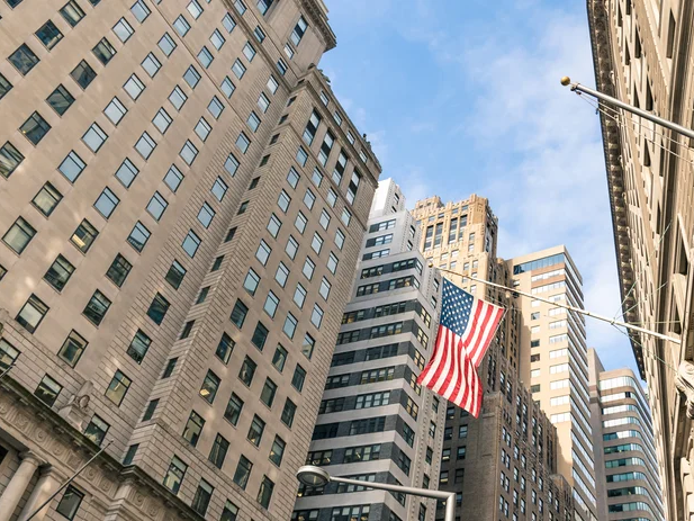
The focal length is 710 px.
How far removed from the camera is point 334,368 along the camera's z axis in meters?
80.0

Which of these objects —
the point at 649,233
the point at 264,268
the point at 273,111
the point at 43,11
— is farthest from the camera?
the point at 273,111

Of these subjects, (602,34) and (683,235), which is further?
(602,34)

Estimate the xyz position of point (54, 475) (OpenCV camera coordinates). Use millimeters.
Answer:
(-15052, 11070, 37181)

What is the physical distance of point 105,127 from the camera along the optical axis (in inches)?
1914

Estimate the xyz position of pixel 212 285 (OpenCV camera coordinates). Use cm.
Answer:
(-979, 180, 5196)

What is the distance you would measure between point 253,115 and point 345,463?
3392cm

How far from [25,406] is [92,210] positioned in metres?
13.9

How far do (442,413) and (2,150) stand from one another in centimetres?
5328

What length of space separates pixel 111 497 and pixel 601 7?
133 ft

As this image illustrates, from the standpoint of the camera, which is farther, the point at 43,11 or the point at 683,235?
the point at 43,11

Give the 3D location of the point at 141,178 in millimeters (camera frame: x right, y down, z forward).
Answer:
(-14320, -5717, 50038)

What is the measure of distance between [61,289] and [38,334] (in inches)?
131

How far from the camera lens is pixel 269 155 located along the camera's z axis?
62.6 metres

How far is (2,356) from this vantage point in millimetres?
37567

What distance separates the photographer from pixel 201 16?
6003 centimetres

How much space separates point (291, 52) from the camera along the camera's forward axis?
73.6 metres

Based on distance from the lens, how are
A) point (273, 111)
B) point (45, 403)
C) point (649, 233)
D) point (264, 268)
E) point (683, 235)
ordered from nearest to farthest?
1. point (683, 235)
2. point (649, 233)
3. point (45, 403)
4. point (264, 268)
5. point (273, 111)

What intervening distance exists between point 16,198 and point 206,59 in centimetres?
2349

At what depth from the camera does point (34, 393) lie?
126ft

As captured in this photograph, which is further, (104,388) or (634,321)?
(634,321)

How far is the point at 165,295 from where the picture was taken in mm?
49911

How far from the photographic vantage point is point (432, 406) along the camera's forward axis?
3010 inches
